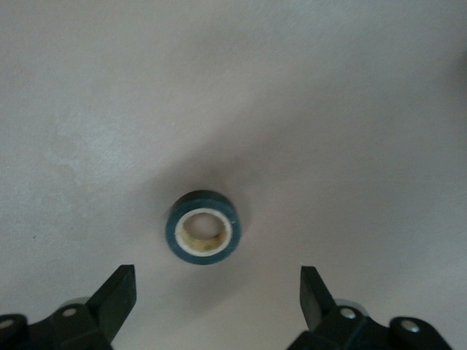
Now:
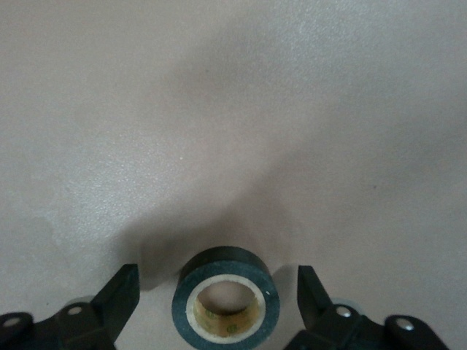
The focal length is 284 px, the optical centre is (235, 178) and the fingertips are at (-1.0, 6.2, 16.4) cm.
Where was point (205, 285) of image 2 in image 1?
[189, 215]
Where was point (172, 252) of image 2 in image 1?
[165, 193]
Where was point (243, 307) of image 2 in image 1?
[215, 231]
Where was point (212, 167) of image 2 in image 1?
[196, 131]
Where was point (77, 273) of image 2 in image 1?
[94, 207]
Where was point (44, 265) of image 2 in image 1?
[68, 200]
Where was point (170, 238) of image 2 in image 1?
[164, 183]
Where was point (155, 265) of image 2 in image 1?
[152, 202]
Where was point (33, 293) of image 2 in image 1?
[61, 220]
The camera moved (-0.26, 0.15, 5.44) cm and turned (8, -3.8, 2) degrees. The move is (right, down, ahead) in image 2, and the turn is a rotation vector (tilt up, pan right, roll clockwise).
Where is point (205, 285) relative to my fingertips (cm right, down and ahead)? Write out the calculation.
In image 1: (189, 215)
Lens distortion: small
Corrected for the turn = (189, 215) rotated by (-8, 3.8, -2) degrees = (209, 257)
Disparity in y = 257 − 285 = -28 px
Pixels from centre = 257 − 178 = 79 px
Depth = (focal length × move down − pixels from centre × move ahead) ÷ disparity = (284 × 0.15 − 79 × 5.44) ÷ (-28) = (42.6 − 429.76) ÷ (-28) = -387.16 ÷ (-28) = 13.8 cm
Right of the camera = (x − centre x) × depth ÷ focal length = (205 − 235) × 13.8 ÷ 284 = -1.5 cm
Down from the camera = (y − centre y) × depth ÷ focal length = (285 − 178) × 13.8 ÷ 284 = 5.2 cm
Offset = (right, down, depth) − fingertips = (-1.5, 5.2, 13.8) − (-1.0, 6.2, 16.4) = (-0.5, -1.0, -2.6) cm
Between the fingers? maybe
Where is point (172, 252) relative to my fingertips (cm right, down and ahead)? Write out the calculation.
In image 1: (165, 193)
Lens distortion: small
Corrected for the turn = (165, 193) rotated by (-8, 3.8, -2) degrees = (185, 235)
Disparity in y = 235 − 252 = -17 px
Pixels from centre = 235 − 178 = 57 px
Depth = (focal length × move down − pixels from centre × move ahead) ÷ disparity = (284 × 0.15 − 57 × 5.44) ÷ (-17) = (42.6 − 310.08) ÷ (-17) = -267.48 ÷ (-17) = 15.7 cm
Right of the camera = (x − centre x) × depth ÷ focal length = (172 − 235) × 15.7 ÷ 284 = -3.5 cm
Down from the camera = (y − centre y) × depth ÷ focal length = (252 − 178) × 15.7 ÷ 284 = 4.1 cm
Offset = (right, down, depth) − fingertips = (-3.5, 4.1, 15.7) − (-1.0, 6.2, 16.4) = (-2.5, -2.1, -0.7) cm
Between the fingers? no
